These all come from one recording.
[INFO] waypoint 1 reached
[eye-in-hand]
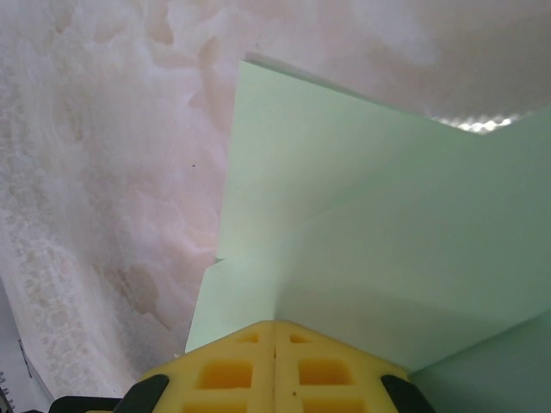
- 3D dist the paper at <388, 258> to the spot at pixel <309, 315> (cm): 2.7
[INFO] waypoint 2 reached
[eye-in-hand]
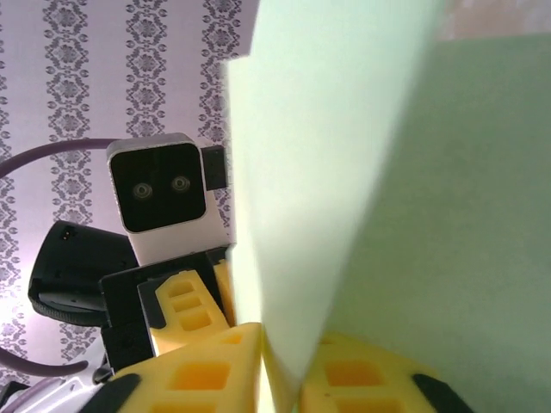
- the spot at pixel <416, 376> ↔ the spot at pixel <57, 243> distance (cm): 22.3
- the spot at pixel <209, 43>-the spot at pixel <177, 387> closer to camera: spot at pixel <177, 387>
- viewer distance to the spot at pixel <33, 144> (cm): 59.2
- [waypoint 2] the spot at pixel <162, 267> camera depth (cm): 16.6
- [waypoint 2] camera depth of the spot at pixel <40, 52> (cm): 56.5
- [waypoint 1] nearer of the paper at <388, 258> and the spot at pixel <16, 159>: paper at <388, 258>
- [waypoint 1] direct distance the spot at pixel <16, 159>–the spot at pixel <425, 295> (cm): 29.1
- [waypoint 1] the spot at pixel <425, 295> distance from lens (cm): 6.2
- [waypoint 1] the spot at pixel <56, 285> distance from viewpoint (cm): 26.1
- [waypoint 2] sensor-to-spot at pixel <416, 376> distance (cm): 6.2
